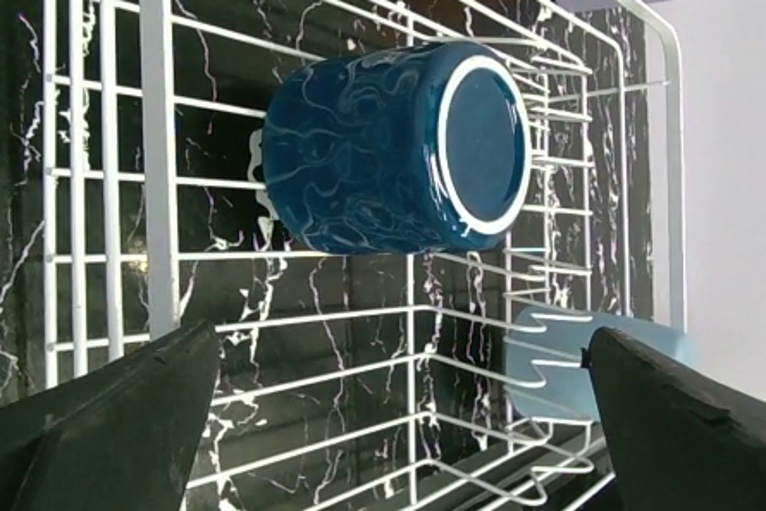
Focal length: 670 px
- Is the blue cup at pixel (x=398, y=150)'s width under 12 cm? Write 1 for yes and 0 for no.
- 1
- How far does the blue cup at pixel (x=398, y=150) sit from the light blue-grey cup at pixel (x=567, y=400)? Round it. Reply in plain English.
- The real-world distance between the light blue-grey cup at pixel (x=567, y=400) and the blue cup at pixel (x=398, y=150) is approximately 24 cm.
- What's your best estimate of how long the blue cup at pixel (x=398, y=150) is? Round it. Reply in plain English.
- The longest measurement of the blue cup at pixel (x=398, y=150) is around 11 cm.
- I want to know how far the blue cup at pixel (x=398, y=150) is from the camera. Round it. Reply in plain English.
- The z-distance from the camera to the blue cup at pixel (x=398, y=150) is 25 cm.
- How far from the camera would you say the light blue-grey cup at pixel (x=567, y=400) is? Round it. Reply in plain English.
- The light blue-grey cup at pixel (x=567, y=400) is at a depth of 42 cm.
